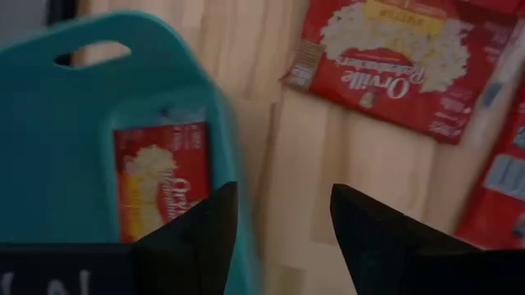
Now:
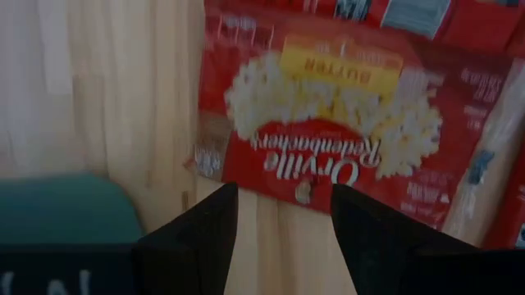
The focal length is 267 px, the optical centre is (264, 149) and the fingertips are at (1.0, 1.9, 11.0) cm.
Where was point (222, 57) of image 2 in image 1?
[323, 4]
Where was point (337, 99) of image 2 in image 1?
[399, 36]
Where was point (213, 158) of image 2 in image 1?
[306, 71]
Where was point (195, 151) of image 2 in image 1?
[293, 66]
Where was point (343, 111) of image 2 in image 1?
[402, 44]
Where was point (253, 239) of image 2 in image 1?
[319, 140]
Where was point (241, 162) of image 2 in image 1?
[326, 75]
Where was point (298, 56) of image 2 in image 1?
[376, 5]
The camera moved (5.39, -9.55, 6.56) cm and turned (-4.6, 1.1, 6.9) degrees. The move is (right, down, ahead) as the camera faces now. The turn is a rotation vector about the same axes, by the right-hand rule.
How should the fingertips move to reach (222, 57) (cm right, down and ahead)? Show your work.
Same point in image 1: (323, 4)
Lens distortion: small
Corrected for the turn = (323, 4) rotated by (4.6, -1.1, -6.9) degrees = (300, -31)
Disparity in y = -31 - 57 = -88 px
Pixels from centre = -31 - 149 = -180 px
Depth = (focal length * move down - pixels from centre * move ahead) / disparity = (267 * (-9.55) - (-180) * 6.56) / (-88) = (-2549.85 - (-1180.8)) / (-88) = -1369.05 / (-88) = 15.6 cm
Right of the camera = (x - centre x) * depth / focal length = (222 - 264) * 15.6 / 267 = -2.5 cm
Down from the camera = (y - centre y) * depth / focal length = (57 - 149) * 15.6 / 267 = -5.4 cm
From the fingertips = (right, down, depth) - fingertips = (-2.5, -5.4, 15.6) - (1.0, 1.9, 11.0) = (-3.5, -7.3, 4.6) cm
Is that point where the fingertips would close? no
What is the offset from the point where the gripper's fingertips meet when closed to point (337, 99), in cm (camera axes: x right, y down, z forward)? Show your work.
Same point in image 1: (399, 36)
Lens distortion: small
Corrected for the turn = (399, 36) rotated by (4.6, -1.1, -6.9) degrees = (382, -5)
Disparity in y = -5 - 99 = -104 px
Pixels from centre = -5 - 149 = -154 px
Depth = (focal length * move down - pixels from centre * move ahead) / disparity = (267 * (-9.55) - (-154) * 6.56) / (-104) = (-2549.85 - (-1010.24)) / (-104) = -1539.61 / (-104) = 14.8 cm
Right of the camera = (x - centre x) * depth / focal length = (337 - 264) * 14.8 / 267 = 4.0 cm
Down from the camera = (y - centre y) * depth / focal length = (99 - 149) * 14.8 / 267 = -2.8 cm
From the fingertips = (right, down, depth) - fingertips = (4.0, -2.8, 14.8) - (1.0, 1.9, 11.0) = (3.0, -4.7, 3.8) cm
Is that point where the fingertips would close? no
